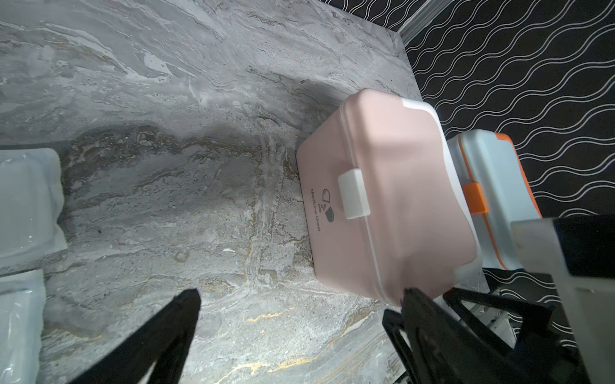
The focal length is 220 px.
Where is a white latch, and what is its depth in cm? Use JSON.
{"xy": [355, 203], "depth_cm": 22.1}
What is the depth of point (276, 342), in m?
0.263
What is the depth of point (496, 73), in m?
0.522
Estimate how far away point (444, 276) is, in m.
0.214
